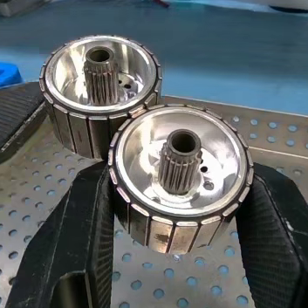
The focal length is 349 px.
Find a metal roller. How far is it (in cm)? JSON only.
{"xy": [180, 177], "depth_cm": 8.1}
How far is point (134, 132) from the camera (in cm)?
9.0
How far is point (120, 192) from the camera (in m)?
0.080
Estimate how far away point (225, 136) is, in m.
0.091
